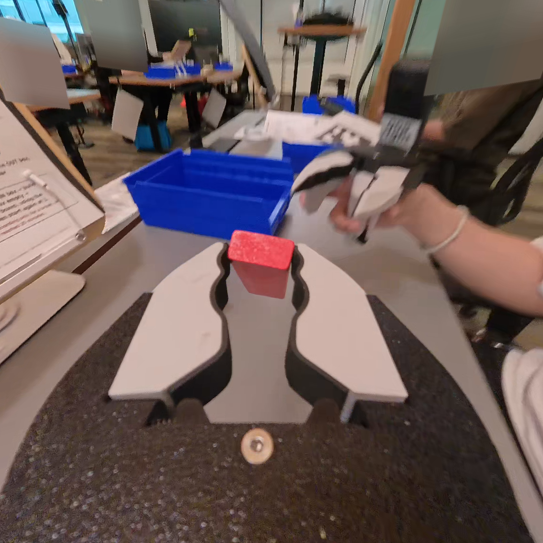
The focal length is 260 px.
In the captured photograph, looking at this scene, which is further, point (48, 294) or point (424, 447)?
point (48, 294)

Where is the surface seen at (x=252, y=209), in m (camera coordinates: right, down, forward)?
(-0.032, -0.105, 0.434)

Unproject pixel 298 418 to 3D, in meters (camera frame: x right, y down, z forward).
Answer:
(0.027, 0.151, 0.269)

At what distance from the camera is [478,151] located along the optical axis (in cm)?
104.9

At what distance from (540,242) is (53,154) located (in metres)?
0.672

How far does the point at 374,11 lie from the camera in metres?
4.464

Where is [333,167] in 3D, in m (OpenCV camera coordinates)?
(0.064, -0.107, 0.269)

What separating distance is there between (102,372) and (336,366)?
0.060 m

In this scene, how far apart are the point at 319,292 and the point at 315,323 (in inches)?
0.63

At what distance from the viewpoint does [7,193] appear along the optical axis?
277 mm

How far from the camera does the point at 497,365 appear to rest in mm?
396

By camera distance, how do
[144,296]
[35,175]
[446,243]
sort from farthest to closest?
[446,243]
[35,175]
[144,296]

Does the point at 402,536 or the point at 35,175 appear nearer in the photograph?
the point at 402,536

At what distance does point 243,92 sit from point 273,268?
16.391 feet

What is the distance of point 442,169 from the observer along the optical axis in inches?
43.47

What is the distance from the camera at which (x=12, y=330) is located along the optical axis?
1.071 feet

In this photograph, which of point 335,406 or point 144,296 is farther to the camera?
point 144,296

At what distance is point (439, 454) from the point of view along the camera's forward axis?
0.053 meters

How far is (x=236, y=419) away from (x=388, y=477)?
25.5 cm

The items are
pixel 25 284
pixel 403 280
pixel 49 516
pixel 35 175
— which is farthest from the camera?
pixel 403 280

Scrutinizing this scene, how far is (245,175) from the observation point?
2.012ft

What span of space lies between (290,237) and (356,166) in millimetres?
245

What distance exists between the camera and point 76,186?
343mm
